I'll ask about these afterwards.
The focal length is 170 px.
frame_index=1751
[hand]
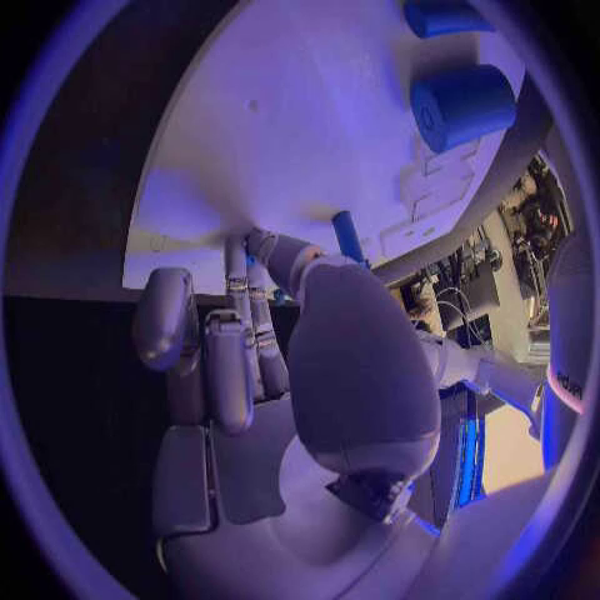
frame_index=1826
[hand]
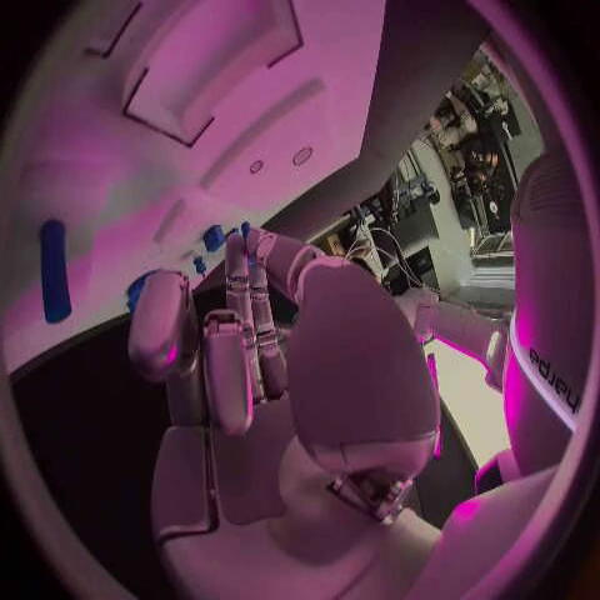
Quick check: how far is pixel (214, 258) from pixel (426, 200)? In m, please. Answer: 1.638
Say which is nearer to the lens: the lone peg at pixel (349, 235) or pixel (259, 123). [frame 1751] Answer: pixel (259, 123)
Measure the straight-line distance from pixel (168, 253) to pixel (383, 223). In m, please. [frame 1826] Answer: 0.765
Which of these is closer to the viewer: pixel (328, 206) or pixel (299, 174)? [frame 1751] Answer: pixel (299, 174)
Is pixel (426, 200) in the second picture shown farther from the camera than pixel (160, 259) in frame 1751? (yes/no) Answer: Yes.
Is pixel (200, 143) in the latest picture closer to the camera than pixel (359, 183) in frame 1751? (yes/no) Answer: Yes.
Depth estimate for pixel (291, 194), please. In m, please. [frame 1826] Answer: 0.225
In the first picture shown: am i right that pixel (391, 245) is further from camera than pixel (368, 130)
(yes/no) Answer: Yes.
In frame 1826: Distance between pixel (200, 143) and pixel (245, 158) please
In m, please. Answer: 0.039
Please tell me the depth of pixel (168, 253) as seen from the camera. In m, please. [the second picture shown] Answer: 0.158
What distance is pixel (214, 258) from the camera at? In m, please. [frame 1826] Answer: 0.270
